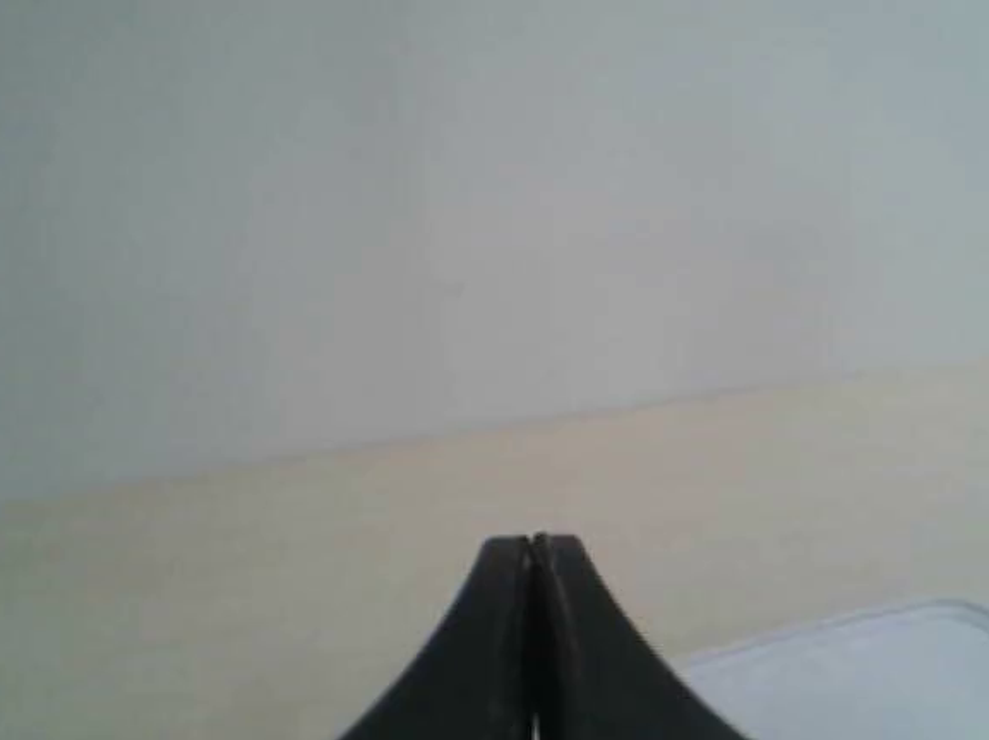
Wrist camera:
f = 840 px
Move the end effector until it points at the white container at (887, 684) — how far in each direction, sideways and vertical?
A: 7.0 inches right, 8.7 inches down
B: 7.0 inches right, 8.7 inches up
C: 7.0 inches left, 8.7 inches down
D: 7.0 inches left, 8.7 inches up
A
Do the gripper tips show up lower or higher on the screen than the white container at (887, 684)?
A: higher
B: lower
A
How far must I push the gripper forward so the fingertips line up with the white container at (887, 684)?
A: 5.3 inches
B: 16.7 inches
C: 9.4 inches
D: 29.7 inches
C
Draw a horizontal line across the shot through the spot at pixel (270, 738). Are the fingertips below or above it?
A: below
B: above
B
